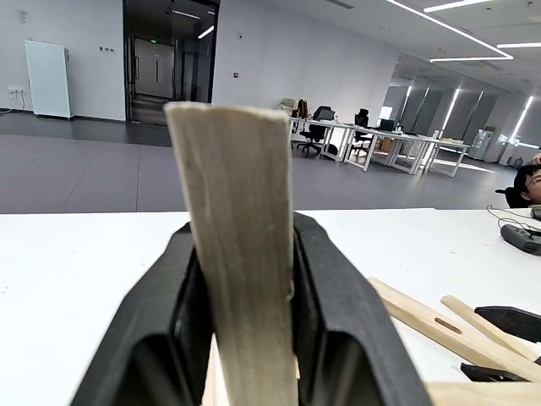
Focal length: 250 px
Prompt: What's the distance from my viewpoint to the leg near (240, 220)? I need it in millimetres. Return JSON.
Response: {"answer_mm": 62}

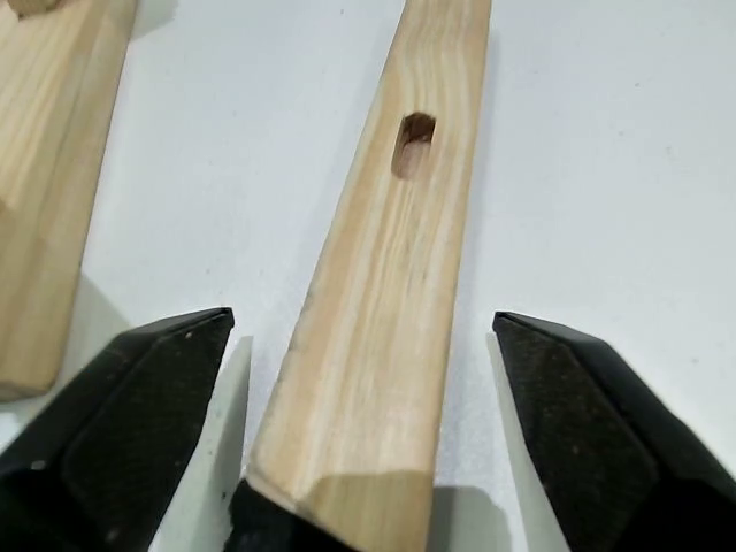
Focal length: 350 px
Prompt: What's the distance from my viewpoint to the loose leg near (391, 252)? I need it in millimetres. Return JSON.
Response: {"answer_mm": 92}

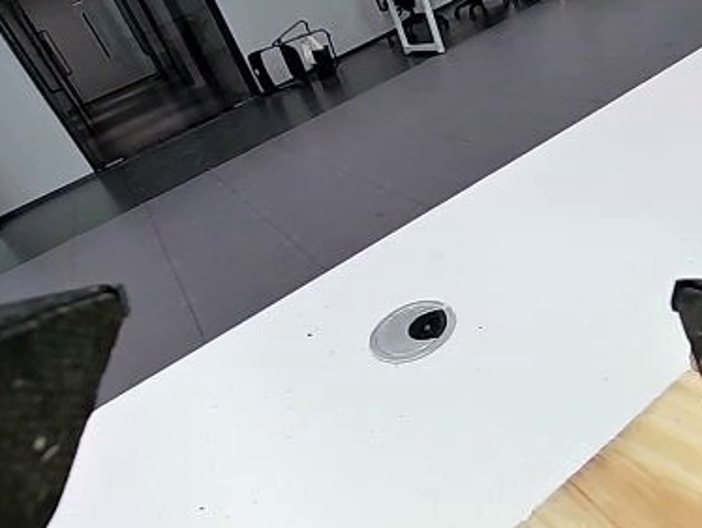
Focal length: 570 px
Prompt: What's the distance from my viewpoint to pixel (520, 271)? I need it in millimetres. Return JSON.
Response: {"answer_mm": 404}

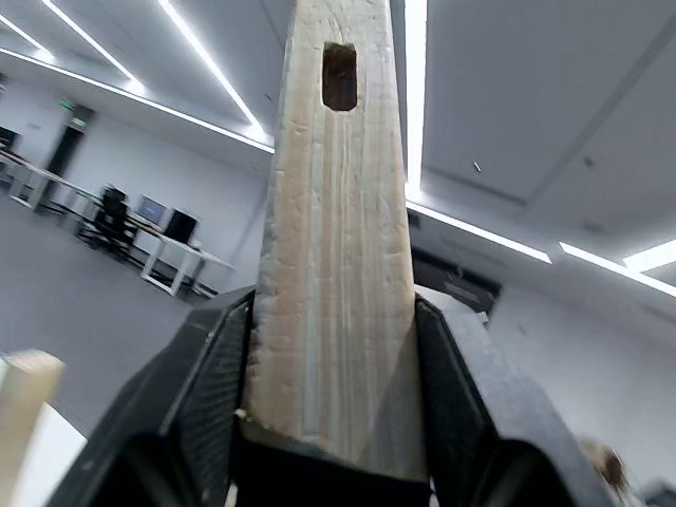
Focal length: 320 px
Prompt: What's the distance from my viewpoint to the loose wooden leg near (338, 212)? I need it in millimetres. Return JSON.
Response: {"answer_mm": 89}

